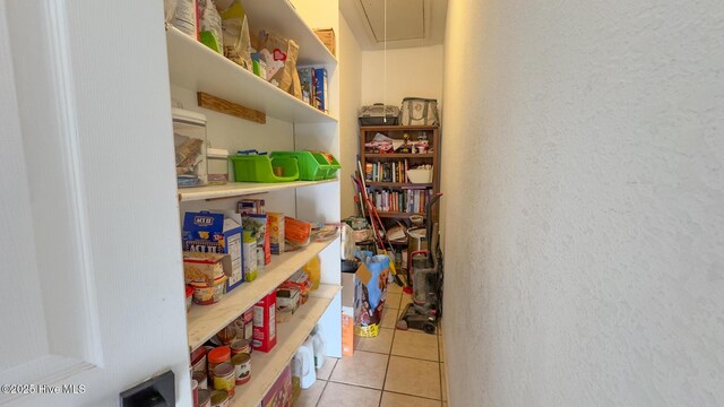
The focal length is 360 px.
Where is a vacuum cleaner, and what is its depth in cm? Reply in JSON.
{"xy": [425, 280], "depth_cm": 266.3}
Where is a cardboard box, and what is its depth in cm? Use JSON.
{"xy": [215, 240], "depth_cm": 124.1}
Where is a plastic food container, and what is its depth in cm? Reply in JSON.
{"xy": [190, 148], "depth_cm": 115.8}
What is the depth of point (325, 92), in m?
2.022
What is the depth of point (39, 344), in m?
0.638
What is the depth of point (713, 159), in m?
0.462
